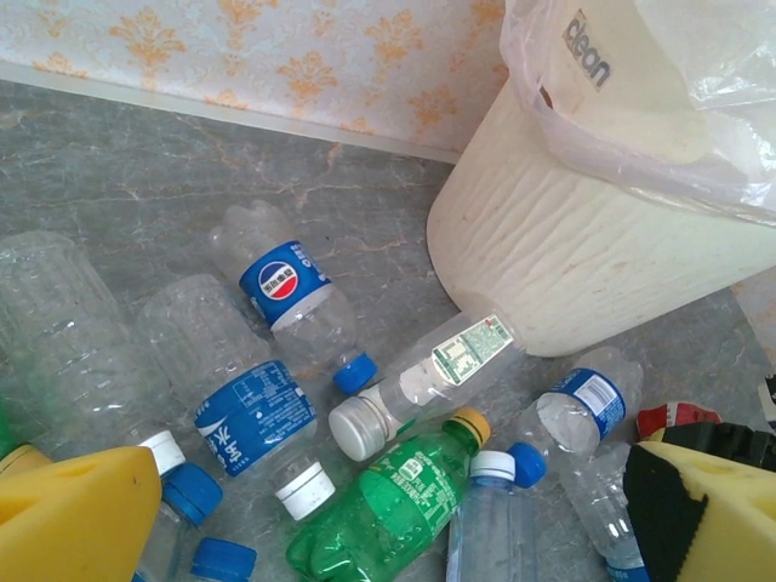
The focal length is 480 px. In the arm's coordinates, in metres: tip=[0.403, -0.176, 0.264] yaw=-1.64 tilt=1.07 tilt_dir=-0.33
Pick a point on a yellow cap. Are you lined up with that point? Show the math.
Yellow cap: at (467, 417)
Spot straight below the gripper: (233, 544)
Gap right in the image ≈ 0.153 m
Gap up in the image ≈ 0.087 m
Image right, in the arm's axes = (cos(yaw), sin(yaw)) = (cos(-1.64), sin(-1.64)) = (-0.069, -0.998)
Image up, in the arm's axes = (-sin(yaw), cos(yaw)) = (0.998, -0.069)
Move = gap right * image right + gap up * image up = 0.153 * (-0.069, -0.998) + 0.087 * (0.998, -0.069) = (0.076, -0.159) m
New position = tip + move = (0.403, -0.176) + (0.076, -0.159) = (0.479, -0.335) m
Distance to move = sqrt(0.076^2 + (-0.159)^2) = 0.176 m
Lined up (within 0.02 m)? 0.176 >= 0.02, so no
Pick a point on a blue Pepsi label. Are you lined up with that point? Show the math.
Blue Pepsi label: at (583, 384)
Spot straight below the gripper: (233, 544)
Gap right in the image ≈ 0.263 m
Gap up in the image ≈ 0.123 m
Image right, in the arm's axes = (cos(yaw), sin(yaw)) = (cos(-1.64), sin(-1.64)) = (-0.069, -0.998)
Image up, in the arm's axes = (-sin(yaw), cos(yaw)) = (0.998, -0.069)
Move = gap right * image right + gap up * image up = 0.263 * (-0.069, -0.998) + 0.123 * (0.998, -0.069) = (0.105, -0.271) m
New position = tip + move = (0.403, -0.176) + (0.105, -0.271) = (0.508, -0.447) m
Distance to move = sqrt(0.105^2 + (-0.271)^2) = 0.291 m
Lined up (within 0.02 m)? 0.291 >= 0.02, so no
